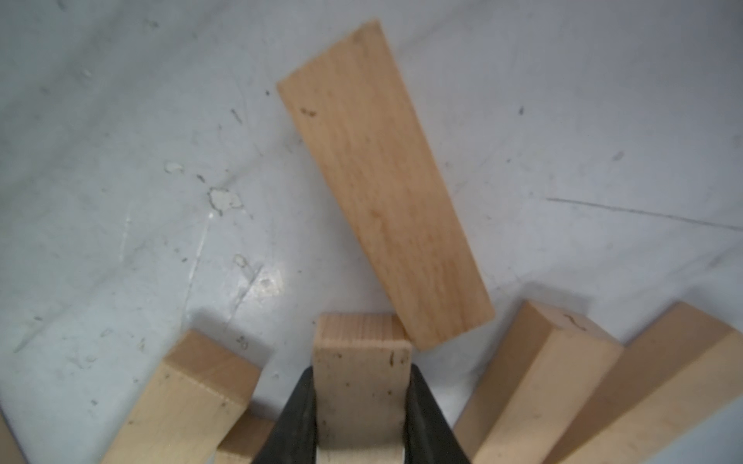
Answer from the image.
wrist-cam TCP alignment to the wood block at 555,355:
Right 57 mm; up 23 mm.
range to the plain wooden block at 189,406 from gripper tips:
56 mm.
